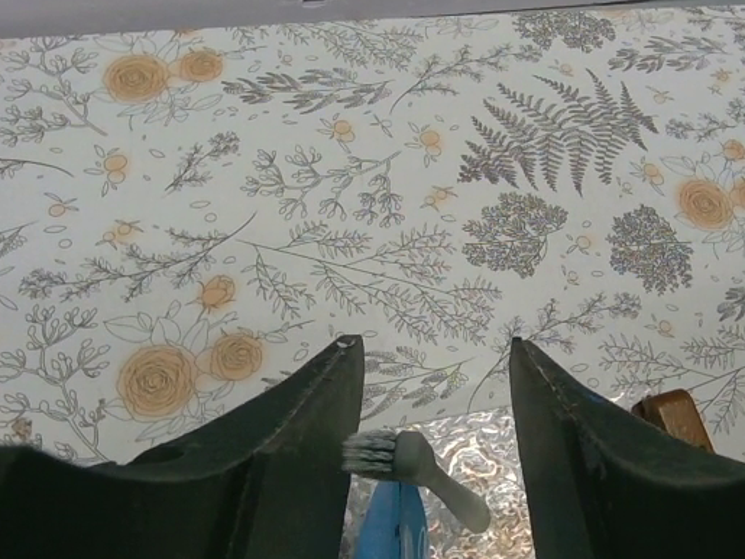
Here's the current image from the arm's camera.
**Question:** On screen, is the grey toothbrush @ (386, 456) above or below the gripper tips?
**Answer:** below

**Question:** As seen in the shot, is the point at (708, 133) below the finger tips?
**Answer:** no

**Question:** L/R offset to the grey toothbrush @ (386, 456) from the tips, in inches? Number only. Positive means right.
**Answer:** -0.4

